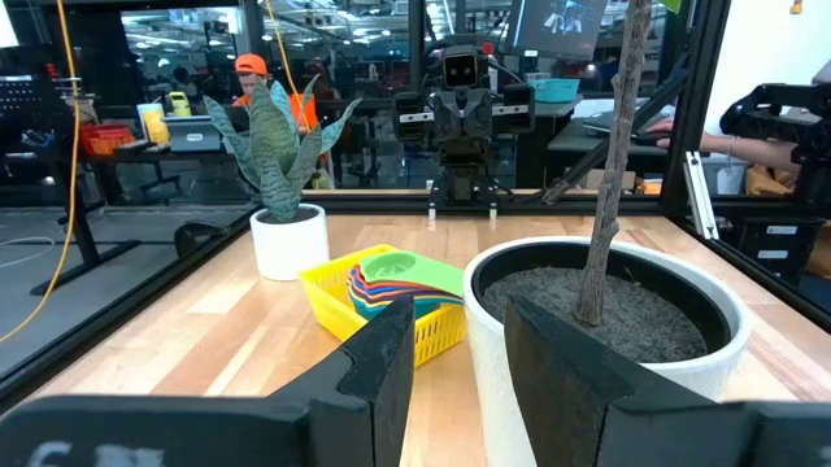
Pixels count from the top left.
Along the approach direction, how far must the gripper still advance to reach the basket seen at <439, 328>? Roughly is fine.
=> Around 22 centimetres.
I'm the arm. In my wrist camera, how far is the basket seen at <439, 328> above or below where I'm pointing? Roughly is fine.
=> 14 centimetres down.
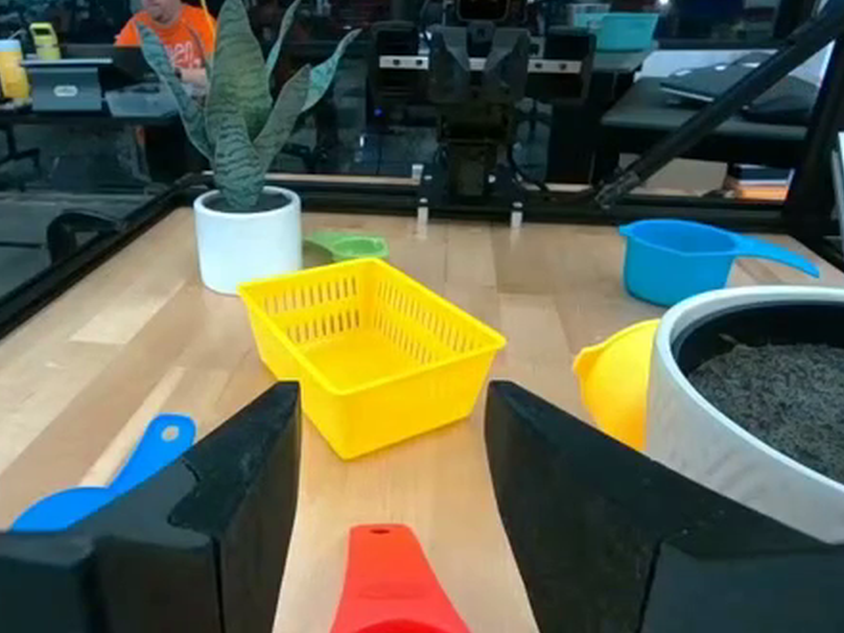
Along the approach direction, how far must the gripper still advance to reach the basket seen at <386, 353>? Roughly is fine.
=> Around 31 centimetres.
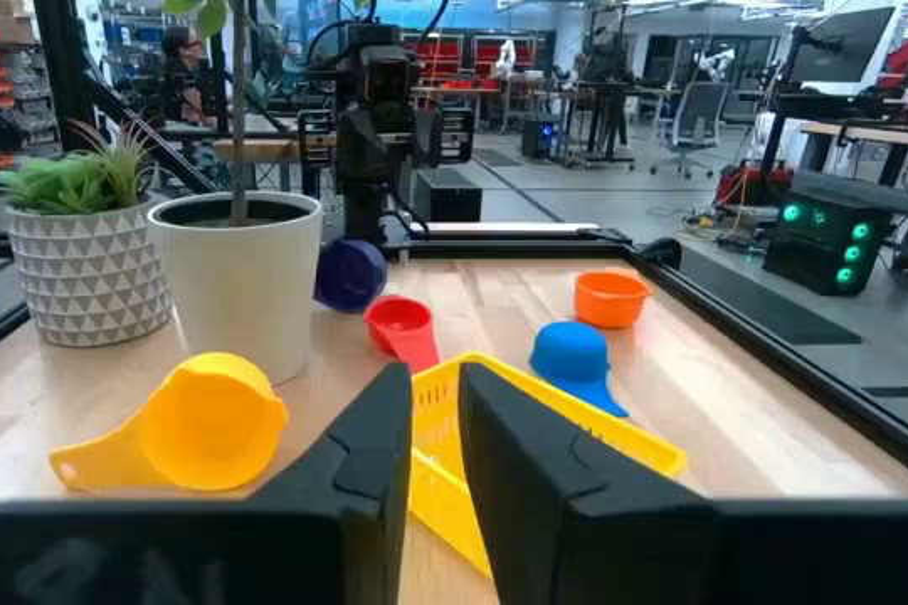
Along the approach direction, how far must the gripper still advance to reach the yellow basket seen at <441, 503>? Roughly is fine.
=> Around 13 centimetres.
